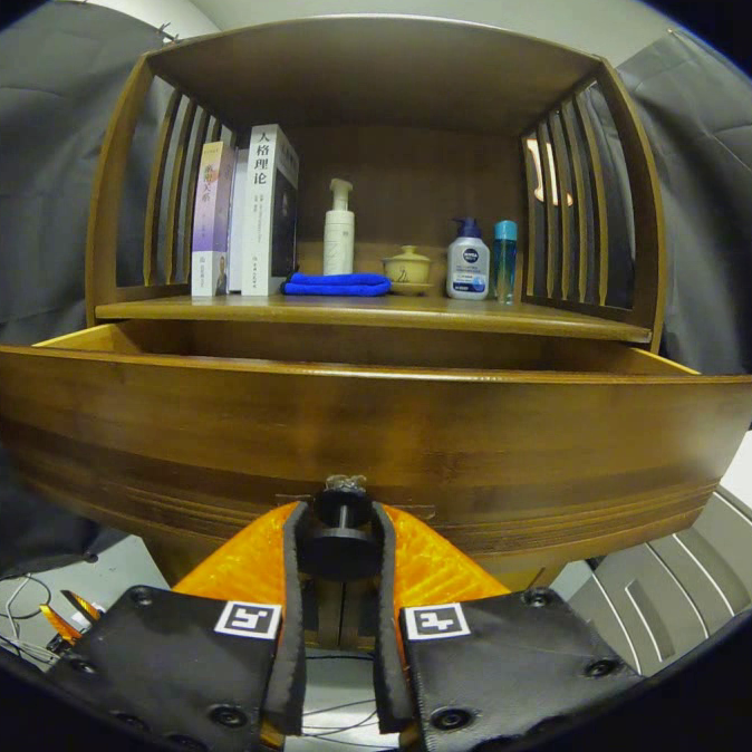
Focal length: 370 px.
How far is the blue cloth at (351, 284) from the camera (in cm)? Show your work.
Real size ≈ 13.3 cm
Edges: (285, 284), (389, 285)
Size in pixels = √((389 - 285)² + (285 - 284)²) = 104 px
Depth = focal length × real size / size in pixels = 370 × 13.3 / 104 = 47.3 cm
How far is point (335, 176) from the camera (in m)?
0.56
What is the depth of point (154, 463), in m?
0.17
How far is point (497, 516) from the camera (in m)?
0.17
